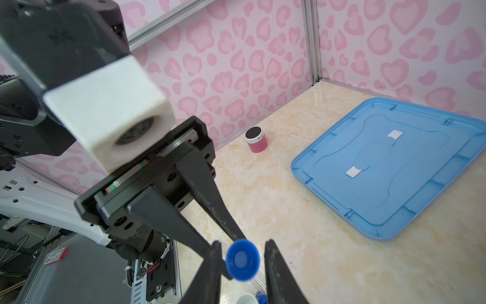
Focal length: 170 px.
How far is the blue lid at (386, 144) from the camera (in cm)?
38.5
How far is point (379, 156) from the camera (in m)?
0.385
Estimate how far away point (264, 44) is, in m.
0.611
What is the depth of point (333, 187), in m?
0.383
